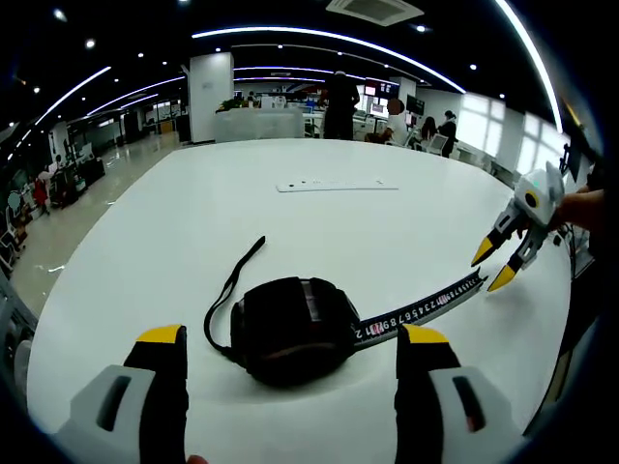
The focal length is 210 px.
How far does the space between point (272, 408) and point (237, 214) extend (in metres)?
0.287

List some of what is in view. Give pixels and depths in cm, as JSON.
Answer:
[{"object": "white power strip", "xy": [338, 186], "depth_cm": 44.3}, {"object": "black tape measure case", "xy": [291, 329], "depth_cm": 9.9}]

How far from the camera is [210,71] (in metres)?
3.272

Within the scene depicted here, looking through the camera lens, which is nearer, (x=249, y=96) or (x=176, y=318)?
(x=176, y=318)

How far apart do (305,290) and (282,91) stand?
6.439 m

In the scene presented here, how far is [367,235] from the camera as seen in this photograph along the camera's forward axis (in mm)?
300

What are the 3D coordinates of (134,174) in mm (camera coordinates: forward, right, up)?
(2484, -2816, 1033)

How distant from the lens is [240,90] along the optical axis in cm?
466.9

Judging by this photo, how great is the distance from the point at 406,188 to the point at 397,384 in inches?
18.83

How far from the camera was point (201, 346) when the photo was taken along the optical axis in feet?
0.493

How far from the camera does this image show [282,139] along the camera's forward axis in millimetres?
873

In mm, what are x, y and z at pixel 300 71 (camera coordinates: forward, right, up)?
(4545, -33, 4815)

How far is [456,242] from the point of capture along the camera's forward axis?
299 millimetres

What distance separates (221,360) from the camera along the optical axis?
14.3 centimetres

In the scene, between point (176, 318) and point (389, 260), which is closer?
point (176, 318)

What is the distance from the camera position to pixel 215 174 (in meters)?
0.486

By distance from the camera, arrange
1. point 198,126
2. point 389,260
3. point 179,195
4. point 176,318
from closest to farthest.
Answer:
point 176,318 → point 389,260 → point 179,195 → point 198,126

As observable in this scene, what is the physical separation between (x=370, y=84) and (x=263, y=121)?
4.555m
